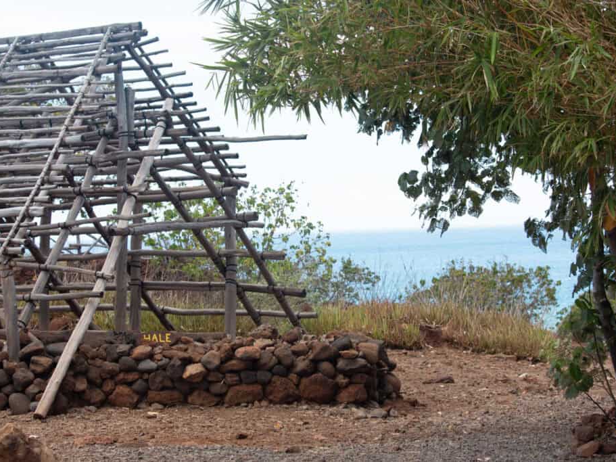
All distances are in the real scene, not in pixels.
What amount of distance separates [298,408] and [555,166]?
9.12 ft

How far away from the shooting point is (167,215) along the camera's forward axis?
37.3 feet

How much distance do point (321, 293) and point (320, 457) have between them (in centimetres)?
732

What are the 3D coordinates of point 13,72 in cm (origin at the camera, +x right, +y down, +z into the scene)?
(-263, -141, 741)

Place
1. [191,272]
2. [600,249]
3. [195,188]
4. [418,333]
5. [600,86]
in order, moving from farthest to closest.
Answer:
[191,272] > [418,333] > [195,188] > [600,249] > [600,86]

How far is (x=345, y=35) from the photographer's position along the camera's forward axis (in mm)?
4189

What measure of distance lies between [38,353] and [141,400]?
0.84 meters

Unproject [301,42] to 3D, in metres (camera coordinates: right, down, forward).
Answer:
(-0.03, -0.96, 4.18)

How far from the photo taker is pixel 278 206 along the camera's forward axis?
12275 mm

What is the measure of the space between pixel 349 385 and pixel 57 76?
3.67m

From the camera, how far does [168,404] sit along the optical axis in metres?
6.21

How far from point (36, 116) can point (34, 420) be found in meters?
4.08

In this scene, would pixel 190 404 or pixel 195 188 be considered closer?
pixel 190 404

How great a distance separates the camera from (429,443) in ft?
16.8

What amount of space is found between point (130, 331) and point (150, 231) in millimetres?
1112

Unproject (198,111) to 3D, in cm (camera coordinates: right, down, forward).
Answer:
(-100, -109, 754)

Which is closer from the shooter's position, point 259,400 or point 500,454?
point 500,454

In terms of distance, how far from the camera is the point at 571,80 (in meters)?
3.45

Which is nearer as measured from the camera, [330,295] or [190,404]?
[190,404]

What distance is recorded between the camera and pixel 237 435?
5208 mm

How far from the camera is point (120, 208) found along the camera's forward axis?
22.1 feet

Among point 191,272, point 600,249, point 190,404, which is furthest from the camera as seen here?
point 191,272

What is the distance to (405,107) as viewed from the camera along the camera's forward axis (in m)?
4.57
